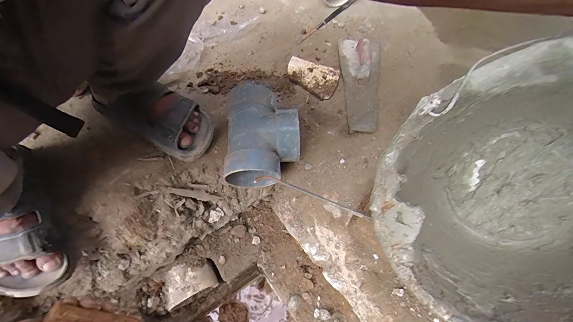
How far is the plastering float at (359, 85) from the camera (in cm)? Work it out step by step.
Endpoints: (359, 39), (359, 132)
Physical size ≈ 21.3 cm
Apparent size = 132 − 39 = 93 px
Focal length ≈ 250 px
Distance from the camera = focal length × physical size / apparent size = 250 × 21.3 / 93 = 57.3 cm
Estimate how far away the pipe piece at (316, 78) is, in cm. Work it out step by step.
Endpoints: (287, 71), (337, 87)
Physical size ≈ 12.2 cm
Apparent size = √((337 − 287)² + (87 − 71)²) = 52 px
Distance from the camera = focal length × physical size / apparent size = 250 × 12.2 / 52 = 58.7 cm
